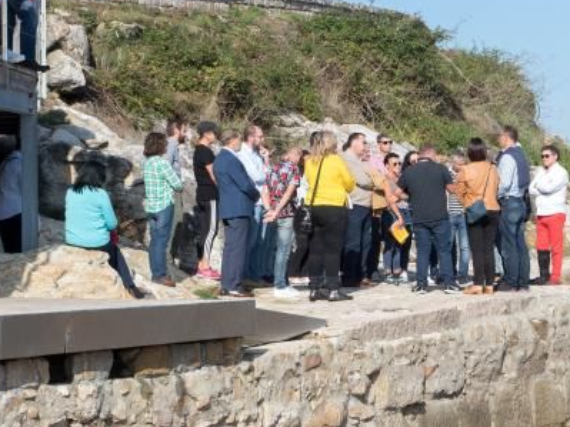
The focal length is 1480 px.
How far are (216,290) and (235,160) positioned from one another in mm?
1128

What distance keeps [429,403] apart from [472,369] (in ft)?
2.10

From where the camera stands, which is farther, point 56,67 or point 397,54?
point 397,54

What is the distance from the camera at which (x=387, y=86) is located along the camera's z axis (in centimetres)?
2418

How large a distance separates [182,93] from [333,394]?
10.00 meters

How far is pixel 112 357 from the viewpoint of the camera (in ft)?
26.8

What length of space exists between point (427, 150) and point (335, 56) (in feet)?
31.3

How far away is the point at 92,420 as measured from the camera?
7.94 m

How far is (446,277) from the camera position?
527 inches

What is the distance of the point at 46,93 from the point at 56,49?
130cm

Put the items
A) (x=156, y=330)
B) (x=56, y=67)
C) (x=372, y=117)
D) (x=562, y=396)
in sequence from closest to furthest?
(x=156, y=330), (x=562, y=396), (x=56, y=67), (x=372, y=117)

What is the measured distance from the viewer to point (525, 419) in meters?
11.6

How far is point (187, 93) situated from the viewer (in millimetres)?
19097

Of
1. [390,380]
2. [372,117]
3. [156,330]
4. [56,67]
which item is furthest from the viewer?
[372,117]

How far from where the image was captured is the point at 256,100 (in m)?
20.3

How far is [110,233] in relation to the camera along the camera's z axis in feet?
37.0

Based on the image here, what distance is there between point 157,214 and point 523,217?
3599 millimetres

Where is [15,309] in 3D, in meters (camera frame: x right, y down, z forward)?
(-1.41, 0.50, 7.91)

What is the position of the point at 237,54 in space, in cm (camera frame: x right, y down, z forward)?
(-65, -221, 2074)

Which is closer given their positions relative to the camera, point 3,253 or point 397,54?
point 3,253

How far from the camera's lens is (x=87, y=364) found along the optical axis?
8.03 meters

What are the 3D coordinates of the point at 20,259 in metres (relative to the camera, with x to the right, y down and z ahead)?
(-1.94, 0.34, 11.12)

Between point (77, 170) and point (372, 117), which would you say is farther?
point (372, 117)
